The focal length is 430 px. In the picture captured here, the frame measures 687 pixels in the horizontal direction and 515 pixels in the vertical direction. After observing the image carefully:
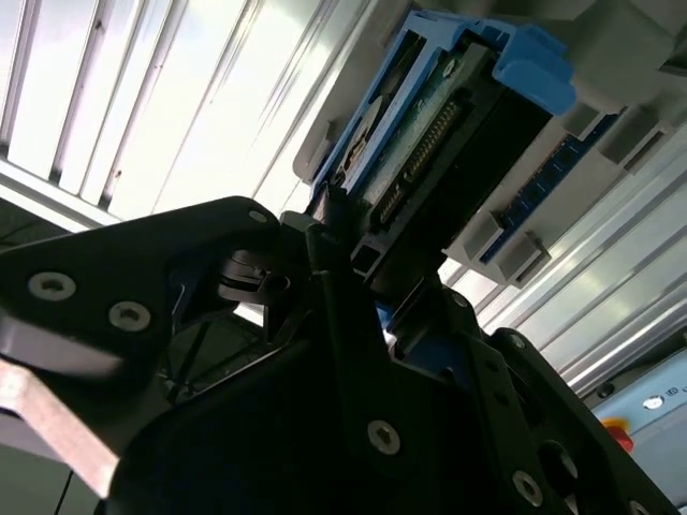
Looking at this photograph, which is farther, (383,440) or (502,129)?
(502,129)

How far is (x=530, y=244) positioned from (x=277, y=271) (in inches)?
10.69

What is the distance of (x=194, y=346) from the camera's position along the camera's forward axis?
4.438ft

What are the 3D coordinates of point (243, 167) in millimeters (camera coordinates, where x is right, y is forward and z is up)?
(-75, 325, 67)

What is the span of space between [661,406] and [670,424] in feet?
0.13

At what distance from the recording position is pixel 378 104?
18.6cm

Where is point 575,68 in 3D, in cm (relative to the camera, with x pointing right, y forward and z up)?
(8.2, 14.7, 6.6)

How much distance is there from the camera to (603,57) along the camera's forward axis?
143mm

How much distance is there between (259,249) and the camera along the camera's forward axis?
10.6 centimetres

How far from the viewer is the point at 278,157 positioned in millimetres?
319

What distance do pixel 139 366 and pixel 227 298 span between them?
4.1 centimetres

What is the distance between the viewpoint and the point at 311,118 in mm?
303

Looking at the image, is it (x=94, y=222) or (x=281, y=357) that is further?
(x=94, y=222)

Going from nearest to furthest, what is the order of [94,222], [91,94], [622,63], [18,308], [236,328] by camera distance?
[18,308], [622,63], [91,94], [94,222], [236,328]

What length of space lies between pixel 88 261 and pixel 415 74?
11.4 centimetres

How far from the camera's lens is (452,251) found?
34.3 centimetres

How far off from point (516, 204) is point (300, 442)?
0.29 m

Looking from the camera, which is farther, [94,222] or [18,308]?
[94,222]

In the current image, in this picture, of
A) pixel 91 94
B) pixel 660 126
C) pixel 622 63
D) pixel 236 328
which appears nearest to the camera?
pixel 622 63

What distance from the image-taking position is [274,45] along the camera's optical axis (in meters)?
0.28

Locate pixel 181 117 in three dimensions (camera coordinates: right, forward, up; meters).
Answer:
(-0.115, 0.306, 0.100)

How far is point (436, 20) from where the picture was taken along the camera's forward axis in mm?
147

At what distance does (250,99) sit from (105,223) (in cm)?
16.7
